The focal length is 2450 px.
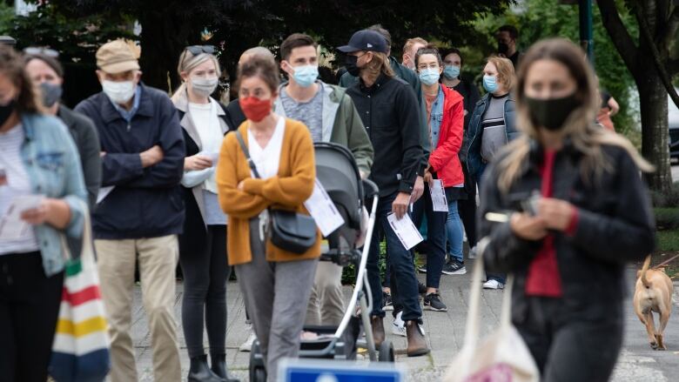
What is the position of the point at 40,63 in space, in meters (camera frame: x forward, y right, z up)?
(11.27, -1.37, 0.58)

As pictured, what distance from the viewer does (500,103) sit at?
68.6ft

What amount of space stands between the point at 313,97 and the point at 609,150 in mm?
6335

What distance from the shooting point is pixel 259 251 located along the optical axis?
12.1 metres

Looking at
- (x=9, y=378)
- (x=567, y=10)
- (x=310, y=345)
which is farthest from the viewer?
(x=567, y=10)

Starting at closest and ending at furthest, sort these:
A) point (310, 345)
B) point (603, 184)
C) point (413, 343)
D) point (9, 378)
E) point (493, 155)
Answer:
point (603, 184), point (9, 378), point (310, 345), point (413, 343), point (493, 155)

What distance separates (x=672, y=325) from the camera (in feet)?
62.6

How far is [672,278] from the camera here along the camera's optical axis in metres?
23.9

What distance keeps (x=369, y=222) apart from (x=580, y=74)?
557 cm

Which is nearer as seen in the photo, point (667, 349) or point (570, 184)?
point (570, 184)

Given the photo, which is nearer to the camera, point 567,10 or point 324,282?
point 324,282

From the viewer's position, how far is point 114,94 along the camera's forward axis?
42.9 feet

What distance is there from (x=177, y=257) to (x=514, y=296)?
5.53 metres

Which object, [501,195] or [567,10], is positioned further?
[567,10]

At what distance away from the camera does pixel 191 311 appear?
1458cm

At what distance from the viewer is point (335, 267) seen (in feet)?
46.6

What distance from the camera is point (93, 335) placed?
10109 millimetres

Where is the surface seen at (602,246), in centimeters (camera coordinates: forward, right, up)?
(789, 85, -18)

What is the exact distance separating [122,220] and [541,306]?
5245 millimetres

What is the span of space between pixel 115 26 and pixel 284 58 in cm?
1669

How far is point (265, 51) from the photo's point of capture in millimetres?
14086

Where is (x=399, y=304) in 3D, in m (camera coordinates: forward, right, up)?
(17.66, 0.43, -0.82)

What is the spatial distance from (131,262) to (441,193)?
6.33m
